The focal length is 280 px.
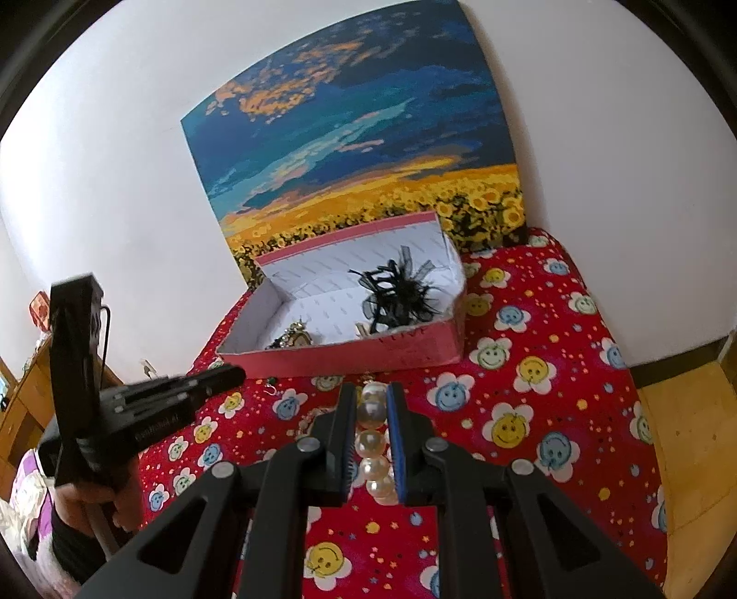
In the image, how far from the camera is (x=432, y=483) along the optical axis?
0.207ft

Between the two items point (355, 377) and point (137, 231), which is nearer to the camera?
point (355, 377)

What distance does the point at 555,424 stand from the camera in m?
0.167

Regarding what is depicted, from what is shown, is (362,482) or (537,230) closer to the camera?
(362,482)

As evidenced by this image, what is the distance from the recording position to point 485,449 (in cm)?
17.9

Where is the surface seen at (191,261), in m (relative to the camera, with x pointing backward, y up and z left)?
(-0.577, 0.141, 0.430)

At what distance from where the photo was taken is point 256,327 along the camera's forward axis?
396 millimetres

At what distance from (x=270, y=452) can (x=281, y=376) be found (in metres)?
0.096

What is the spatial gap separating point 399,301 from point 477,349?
0.090 meters

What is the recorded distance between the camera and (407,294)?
28.0 centimetres

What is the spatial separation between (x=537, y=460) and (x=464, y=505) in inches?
6.07

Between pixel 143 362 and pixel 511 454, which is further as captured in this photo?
pixel 143 362

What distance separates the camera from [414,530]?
0.487 feet

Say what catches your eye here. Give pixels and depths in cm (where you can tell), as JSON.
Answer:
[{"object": "red cloth", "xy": [530, 406], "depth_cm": 18.9}, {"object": "pearl bracelet", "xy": [374, 443]}]

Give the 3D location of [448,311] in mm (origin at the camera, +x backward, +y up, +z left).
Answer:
(-224, 6, -65)

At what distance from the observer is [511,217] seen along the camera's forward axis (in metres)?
0.345

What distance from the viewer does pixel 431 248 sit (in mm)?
349

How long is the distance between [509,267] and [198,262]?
640 millimetres
